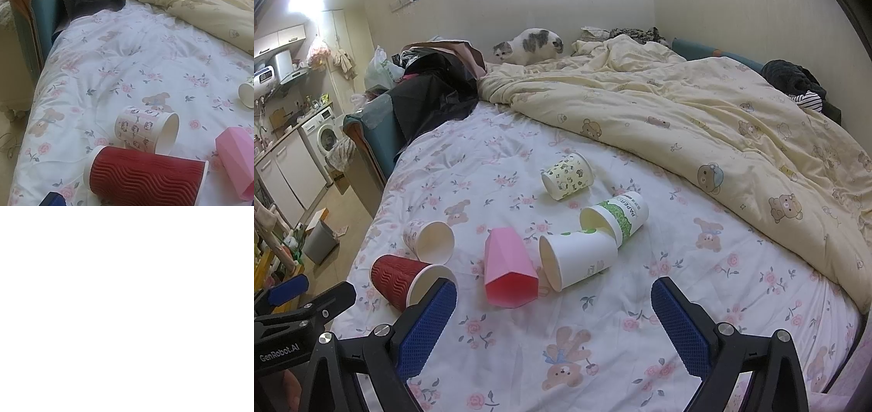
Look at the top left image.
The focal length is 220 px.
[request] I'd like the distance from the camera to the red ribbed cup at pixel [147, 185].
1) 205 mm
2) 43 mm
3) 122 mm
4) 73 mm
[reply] 1)
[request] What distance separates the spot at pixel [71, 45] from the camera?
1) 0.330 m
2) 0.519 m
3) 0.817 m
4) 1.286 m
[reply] 2)
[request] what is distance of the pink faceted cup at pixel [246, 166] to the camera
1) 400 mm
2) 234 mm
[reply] 2)
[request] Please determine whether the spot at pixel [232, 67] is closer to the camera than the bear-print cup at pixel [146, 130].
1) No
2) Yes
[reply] 1)
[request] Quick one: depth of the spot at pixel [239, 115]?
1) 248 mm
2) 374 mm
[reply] 2)
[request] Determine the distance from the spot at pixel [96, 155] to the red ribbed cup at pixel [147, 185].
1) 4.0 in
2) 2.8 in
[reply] 2)
